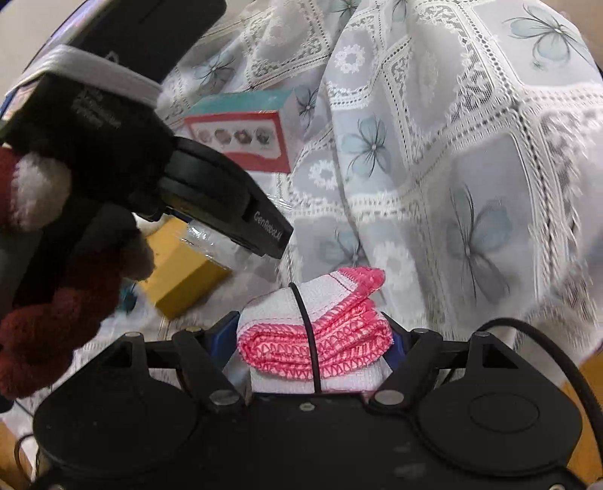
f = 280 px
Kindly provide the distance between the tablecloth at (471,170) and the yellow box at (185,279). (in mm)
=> They're about 232 mm apart.
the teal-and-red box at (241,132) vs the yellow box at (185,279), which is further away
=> Probably the teal-and-red box.
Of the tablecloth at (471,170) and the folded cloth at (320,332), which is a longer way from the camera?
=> The more distant is the tablecloth.
